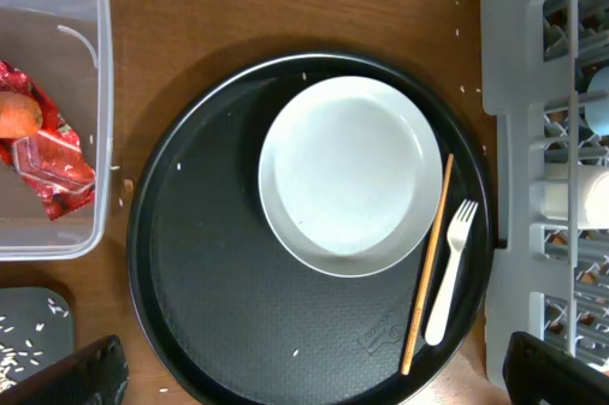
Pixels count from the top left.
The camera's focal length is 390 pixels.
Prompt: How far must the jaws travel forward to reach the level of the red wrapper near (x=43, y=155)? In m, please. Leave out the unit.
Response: 0.211

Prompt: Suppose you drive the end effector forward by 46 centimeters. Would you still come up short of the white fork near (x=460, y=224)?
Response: No

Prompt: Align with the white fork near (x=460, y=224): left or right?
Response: right

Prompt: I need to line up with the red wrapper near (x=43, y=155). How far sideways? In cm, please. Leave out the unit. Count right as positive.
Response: -20.7

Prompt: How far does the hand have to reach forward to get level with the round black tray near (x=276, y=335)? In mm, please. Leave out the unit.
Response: 212

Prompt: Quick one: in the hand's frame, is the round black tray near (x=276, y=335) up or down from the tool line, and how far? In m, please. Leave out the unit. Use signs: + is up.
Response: -0.192

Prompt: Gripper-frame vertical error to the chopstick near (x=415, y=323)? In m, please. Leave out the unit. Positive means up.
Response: -0.213

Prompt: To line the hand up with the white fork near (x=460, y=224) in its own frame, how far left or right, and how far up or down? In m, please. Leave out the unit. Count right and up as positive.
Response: [0.153, -0.120]

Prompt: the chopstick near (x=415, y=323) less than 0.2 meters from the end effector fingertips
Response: No

